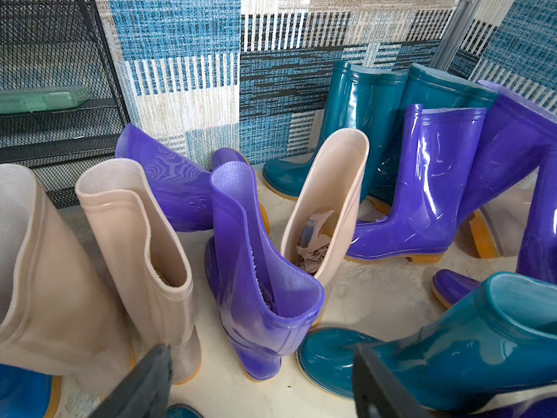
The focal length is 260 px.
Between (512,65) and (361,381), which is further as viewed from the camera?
(512,65)

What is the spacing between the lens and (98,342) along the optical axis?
260 millimetres

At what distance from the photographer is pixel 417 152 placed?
0.479 m

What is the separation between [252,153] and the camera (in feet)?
2.272

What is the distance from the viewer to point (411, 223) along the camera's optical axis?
50.1 cm

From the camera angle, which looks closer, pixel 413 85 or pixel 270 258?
pixel 270 258

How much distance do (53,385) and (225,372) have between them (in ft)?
0.728

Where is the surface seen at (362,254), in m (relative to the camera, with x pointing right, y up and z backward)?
(0.159, -0.082, -0.517)

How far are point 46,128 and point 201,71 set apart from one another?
0.981ft

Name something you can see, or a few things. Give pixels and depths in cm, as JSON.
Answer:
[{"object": "slim purple boot", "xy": [257, 291], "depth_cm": 18.3}]

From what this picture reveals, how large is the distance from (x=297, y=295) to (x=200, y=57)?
0.475 meters

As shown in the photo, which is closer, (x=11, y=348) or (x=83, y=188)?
(x=11, y=348)

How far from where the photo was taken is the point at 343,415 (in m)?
0.370

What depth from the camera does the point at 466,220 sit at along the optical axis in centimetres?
64.1

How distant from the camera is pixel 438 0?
2.095 ft

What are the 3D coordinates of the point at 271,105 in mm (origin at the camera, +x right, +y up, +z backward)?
(-20, 229, -628)

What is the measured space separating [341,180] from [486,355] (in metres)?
0.190

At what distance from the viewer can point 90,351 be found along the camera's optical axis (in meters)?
0.249
